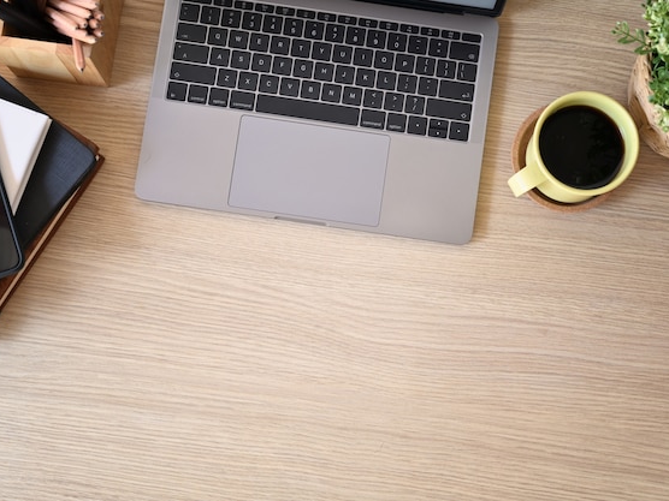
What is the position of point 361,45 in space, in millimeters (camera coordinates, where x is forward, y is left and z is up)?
(817, -31, 238)

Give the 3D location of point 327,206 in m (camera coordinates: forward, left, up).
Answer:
(0.80, 0.01, 0.05)

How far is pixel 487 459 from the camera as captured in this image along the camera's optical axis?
80cm

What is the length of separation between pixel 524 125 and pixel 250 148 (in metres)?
0.31

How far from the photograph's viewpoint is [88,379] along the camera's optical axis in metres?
0.79

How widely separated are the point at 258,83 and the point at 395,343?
34cm

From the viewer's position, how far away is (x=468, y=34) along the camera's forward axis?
822 millimetres

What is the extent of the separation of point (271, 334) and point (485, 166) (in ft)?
1.04

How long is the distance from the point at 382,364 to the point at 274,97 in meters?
0.33

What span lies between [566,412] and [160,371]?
1.52 feet

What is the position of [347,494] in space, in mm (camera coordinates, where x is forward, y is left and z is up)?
(792, -14, -274)

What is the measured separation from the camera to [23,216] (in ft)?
2.47

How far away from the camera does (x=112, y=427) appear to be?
79 cm

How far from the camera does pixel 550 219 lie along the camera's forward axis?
0.82 m

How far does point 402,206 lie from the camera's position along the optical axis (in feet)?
2.66

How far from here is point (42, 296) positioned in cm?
80

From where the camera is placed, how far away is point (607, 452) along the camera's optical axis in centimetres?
81

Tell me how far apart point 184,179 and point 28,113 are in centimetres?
17
